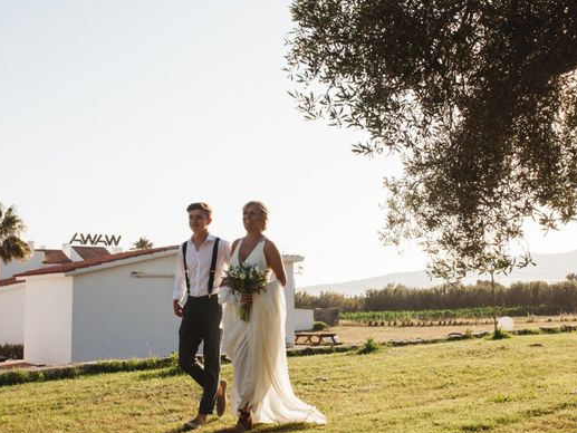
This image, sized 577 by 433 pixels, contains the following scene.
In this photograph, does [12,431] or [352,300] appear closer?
[12,431]

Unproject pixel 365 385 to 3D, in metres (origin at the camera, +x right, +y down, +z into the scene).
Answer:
(1.17, 2.57, 11.13)

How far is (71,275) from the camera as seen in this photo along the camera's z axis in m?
25.7

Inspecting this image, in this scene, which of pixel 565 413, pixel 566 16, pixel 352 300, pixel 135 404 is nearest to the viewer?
pixel 566 16

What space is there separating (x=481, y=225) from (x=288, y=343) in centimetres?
2365

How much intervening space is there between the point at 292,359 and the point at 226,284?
9.82m

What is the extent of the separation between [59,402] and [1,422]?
1577mm

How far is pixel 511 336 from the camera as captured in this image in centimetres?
2344

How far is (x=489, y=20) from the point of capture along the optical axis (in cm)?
637

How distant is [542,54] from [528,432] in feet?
11.5

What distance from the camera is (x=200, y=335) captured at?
7995 mm

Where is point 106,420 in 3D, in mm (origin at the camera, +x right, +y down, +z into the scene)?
(-2155, 2413, 8731)

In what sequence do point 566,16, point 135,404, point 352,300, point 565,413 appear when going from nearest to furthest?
point 566,16
point 565,413
point 135,404
point 352,300

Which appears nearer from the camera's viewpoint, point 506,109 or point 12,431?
point 506,109

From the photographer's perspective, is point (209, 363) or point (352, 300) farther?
point (352, 300)

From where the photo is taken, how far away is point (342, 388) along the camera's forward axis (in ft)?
35.8

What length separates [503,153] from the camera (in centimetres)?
672

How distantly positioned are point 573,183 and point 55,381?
10.9m

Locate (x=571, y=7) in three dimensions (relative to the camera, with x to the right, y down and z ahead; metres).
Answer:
(2.31, -1.70, 5.89)

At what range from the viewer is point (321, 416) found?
25.6 feet

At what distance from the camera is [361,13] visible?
6.61 m

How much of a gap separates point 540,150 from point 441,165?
1100mm

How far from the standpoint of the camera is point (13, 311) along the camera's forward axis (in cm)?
3452
